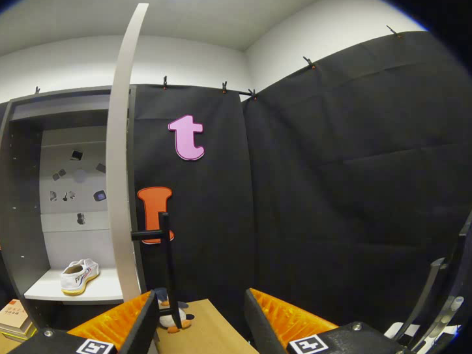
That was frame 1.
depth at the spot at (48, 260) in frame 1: 486 mm
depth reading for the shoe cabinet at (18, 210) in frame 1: 351 mm
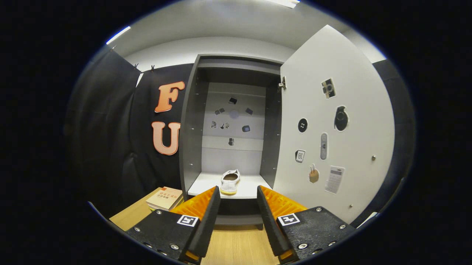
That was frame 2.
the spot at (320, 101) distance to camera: 203 mm
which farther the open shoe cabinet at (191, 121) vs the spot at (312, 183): the open shoe cabinet at (191, 121)
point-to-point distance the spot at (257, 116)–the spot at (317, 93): 487 mm
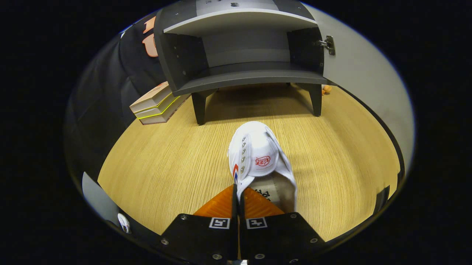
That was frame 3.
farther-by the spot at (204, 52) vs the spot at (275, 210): 251 mm
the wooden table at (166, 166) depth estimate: 233 mm
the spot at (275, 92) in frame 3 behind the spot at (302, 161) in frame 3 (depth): 196 mm
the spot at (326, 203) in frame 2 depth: 146 mm
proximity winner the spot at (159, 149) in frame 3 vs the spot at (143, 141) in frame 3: the spot at (159, 149) in frame 3
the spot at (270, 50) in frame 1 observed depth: 1656 mm
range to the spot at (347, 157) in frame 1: 764 mm
